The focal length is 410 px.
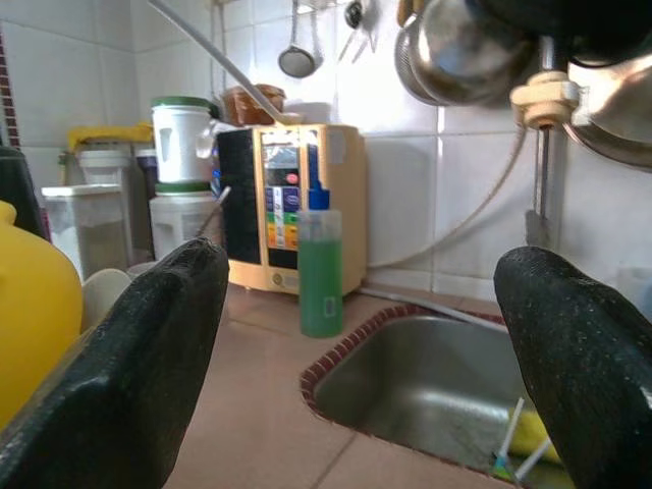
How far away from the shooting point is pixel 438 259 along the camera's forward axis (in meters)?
0.72

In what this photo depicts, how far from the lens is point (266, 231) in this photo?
67.1 cm

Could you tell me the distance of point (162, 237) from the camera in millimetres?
785

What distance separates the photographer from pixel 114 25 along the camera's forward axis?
0.95 m

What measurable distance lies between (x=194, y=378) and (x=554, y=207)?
0.66 m

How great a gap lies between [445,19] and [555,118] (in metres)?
0.20

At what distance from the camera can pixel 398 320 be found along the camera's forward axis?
0.65 m

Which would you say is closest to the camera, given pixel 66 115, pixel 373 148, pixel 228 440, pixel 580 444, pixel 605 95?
pixel 580 444

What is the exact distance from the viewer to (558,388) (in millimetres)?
73

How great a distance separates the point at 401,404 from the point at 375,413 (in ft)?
0.20

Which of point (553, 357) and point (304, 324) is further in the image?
point (304, 324)

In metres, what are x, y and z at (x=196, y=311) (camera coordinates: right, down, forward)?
(-0.025, 0.014, 0.079)

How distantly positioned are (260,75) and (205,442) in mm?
697

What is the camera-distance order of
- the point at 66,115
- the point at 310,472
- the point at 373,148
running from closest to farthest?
the point at 310,472 → the point at 373,148 → the point at 66,115

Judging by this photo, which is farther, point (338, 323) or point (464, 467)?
point (338, 323)

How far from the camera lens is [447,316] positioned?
0.64m

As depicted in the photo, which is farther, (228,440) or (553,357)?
(228,440)

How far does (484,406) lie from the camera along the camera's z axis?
2.013 ft

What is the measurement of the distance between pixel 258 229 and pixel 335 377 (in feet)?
0.95

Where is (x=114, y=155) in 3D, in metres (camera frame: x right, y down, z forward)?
(-0.445, -0.178, 0.860)

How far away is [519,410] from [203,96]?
2.793ft

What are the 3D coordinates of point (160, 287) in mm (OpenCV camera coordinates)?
(-29, 8, 71)

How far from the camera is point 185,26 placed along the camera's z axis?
0.48 m
